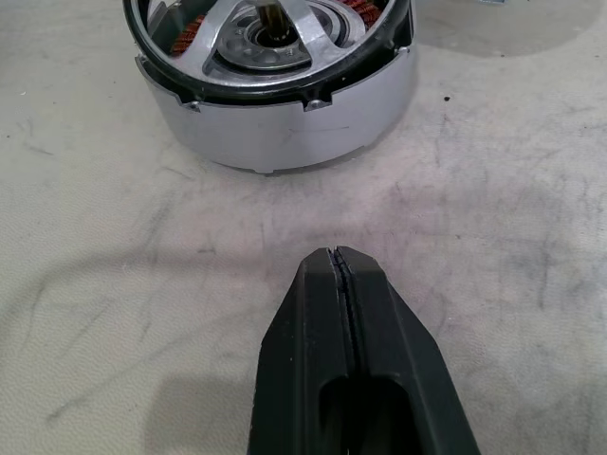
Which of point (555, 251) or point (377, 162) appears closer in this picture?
point (555, 251)

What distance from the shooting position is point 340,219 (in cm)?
10.9

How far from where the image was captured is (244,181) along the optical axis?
0.121 metres

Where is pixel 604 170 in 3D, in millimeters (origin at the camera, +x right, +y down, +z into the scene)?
(92, -18, 111)

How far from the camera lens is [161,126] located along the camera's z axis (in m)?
0.139

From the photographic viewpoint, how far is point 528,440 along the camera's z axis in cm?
7.7

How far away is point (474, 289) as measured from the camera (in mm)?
94

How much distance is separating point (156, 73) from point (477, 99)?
0.347 feet

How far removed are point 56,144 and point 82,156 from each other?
16 millimetres

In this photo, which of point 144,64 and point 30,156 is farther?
point 30,156

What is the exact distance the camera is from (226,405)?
8.5 cm

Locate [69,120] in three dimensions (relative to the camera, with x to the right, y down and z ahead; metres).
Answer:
(-0.091, -0.043, 0.148)

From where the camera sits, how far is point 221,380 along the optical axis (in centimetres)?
8.8

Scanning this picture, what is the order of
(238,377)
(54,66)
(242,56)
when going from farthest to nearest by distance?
1. (54,66)
2. (242,56)
3. (238,377)

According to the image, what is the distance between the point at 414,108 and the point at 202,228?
83mm

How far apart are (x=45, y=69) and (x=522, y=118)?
0.658ft

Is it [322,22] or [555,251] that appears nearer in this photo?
[555,251]

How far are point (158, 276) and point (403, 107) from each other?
0.314ft

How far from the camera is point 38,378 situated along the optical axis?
0.307 ft

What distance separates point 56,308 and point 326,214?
3.17 inches

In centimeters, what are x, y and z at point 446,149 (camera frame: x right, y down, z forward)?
(4.7, -2.5, 11.9)

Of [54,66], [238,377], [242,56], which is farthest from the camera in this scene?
[54,66]

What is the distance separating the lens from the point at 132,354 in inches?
3.70
